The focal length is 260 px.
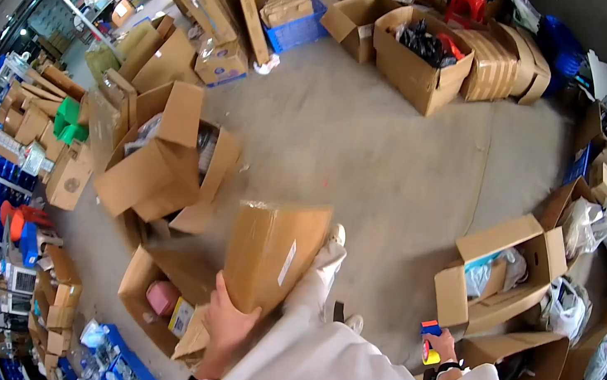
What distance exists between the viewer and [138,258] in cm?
102.2

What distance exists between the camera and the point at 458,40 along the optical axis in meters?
1.029

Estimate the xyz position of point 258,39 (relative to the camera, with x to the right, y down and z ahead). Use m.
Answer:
(-0.324, -1.078, 1.577)

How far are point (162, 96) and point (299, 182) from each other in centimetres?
99.9

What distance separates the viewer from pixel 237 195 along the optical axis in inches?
62.07

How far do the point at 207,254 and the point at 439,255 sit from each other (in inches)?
49.67

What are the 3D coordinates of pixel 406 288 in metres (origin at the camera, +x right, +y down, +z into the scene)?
(0.544, 0.528, 1.207)

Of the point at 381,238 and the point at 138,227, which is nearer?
the point at 381,238

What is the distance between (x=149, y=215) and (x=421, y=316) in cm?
153.2

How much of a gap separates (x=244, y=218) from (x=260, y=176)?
1154mm

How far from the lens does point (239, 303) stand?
1.567 ft

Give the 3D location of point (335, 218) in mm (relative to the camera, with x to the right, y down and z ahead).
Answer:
(175, 155, 1387)

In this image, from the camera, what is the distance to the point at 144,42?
5.235ft

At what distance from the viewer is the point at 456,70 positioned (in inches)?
42.15

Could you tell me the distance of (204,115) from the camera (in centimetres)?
194.2

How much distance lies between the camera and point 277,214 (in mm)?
481

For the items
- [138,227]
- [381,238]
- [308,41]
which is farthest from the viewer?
[308,41]

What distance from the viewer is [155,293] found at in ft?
3.612

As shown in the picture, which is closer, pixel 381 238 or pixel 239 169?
pixel 381 238

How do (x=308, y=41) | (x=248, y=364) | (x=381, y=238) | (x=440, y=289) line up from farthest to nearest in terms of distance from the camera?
1. (x=308, y=41)
2. (x=381, y=238)
3. (x=440, y=289)
4. (x=248, y=364)

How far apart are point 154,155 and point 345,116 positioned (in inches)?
46.25

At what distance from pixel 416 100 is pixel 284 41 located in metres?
1.112

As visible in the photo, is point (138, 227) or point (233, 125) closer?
point (138, 227)
